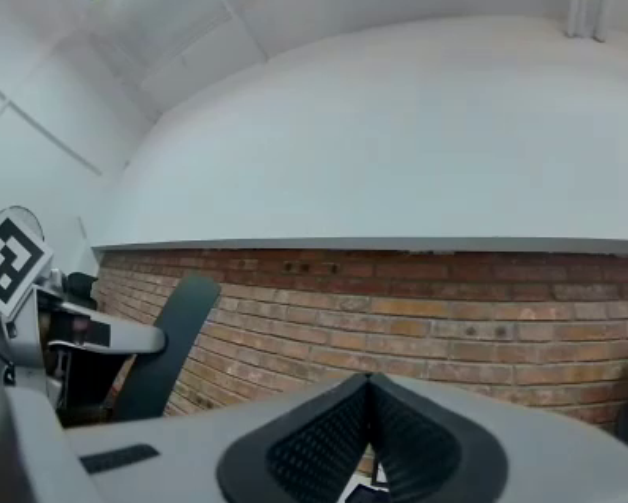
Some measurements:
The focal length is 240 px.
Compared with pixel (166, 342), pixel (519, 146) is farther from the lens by thirty-one centimetres.
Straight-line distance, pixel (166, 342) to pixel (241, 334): seventy-three centimetres.
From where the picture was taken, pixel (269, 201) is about ninety-one centimetres away.
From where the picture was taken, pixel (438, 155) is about sixty-five centimetres away.
